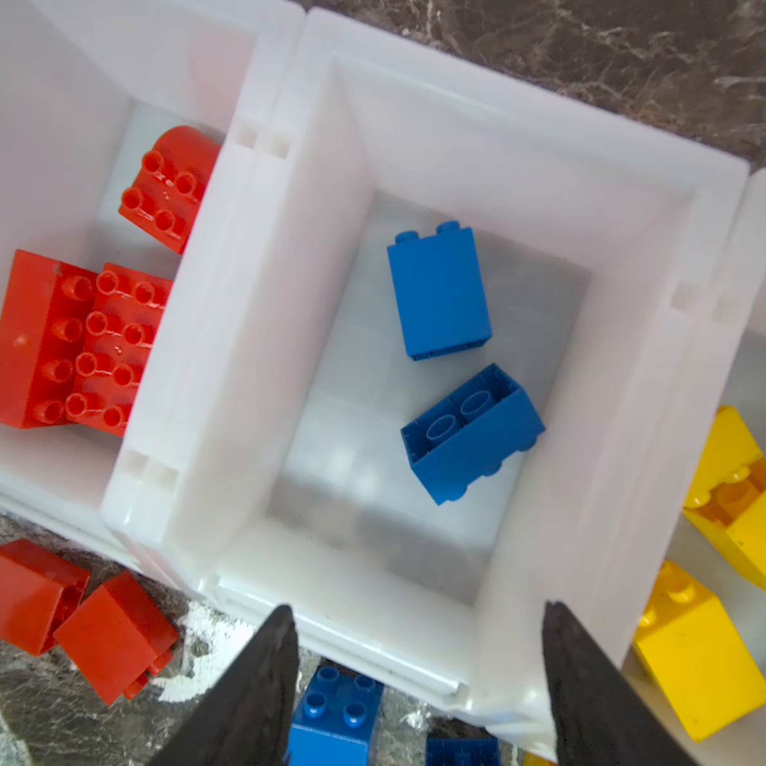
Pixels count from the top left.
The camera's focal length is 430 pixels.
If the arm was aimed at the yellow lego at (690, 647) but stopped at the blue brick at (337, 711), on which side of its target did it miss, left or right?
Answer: Left
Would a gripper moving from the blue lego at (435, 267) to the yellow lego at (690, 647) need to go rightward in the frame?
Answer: Yes
